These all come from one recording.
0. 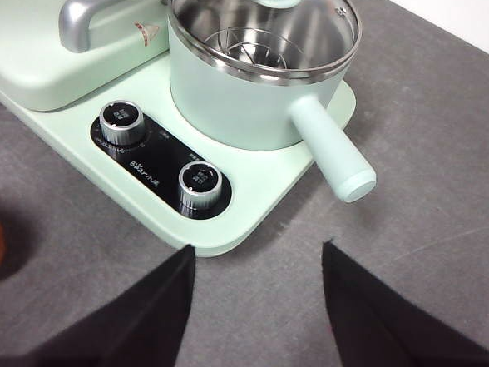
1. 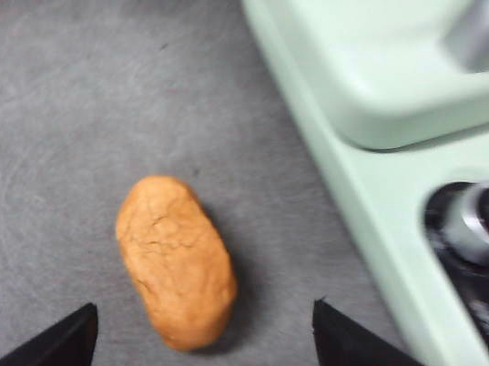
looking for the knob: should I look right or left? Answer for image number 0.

left

